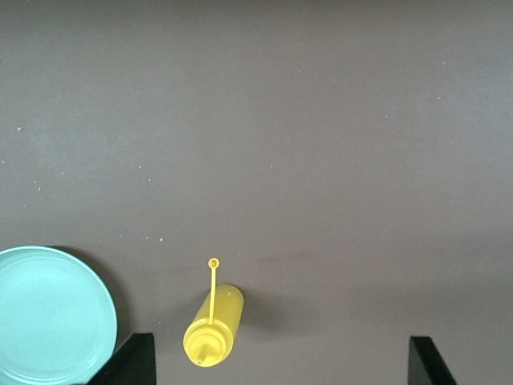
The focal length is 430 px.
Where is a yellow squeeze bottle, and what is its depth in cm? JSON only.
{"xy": [209, 337], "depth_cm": 40.8}
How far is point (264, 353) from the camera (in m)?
0.560
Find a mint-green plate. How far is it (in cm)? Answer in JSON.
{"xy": [36, 315], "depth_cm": 54.0}
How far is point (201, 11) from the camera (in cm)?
54.2
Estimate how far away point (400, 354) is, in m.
0.567
